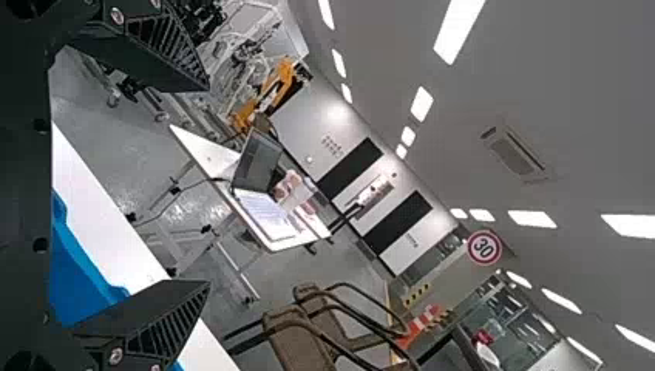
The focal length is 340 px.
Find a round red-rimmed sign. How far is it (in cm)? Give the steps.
Pixel: (485, 248)
Edge pixels: (467, 248), (502, 248)
Size in pixels = 502 - 467 = 35 px
True size ≈ 48.6 cm
Depth = focal length * true size / size in pixels = 340 * 48.6 / 35 = 472.1 cm
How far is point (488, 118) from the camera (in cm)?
393.7
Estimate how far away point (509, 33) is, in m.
2.67
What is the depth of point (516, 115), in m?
3.41
